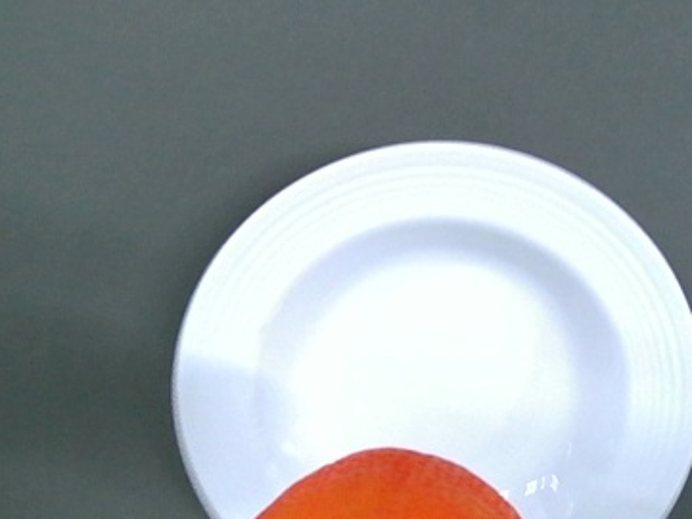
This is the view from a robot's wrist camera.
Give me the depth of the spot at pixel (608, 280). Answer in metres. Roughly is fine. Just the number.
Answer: 0.29
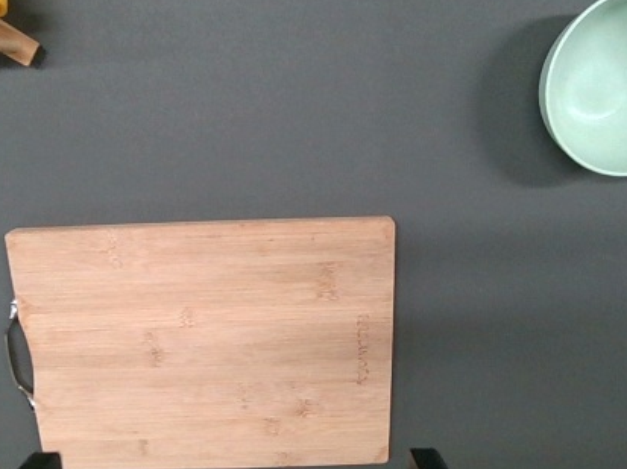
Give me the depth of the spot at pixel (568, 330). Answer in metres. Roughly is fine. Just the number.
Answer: 0.55
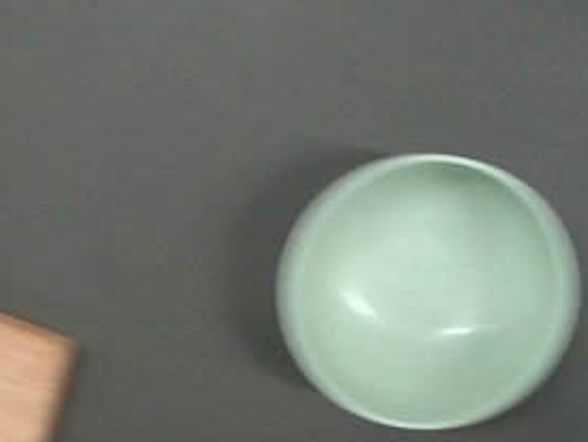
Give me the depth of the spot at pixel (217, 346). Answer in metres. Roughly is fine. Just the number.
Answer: 0.46
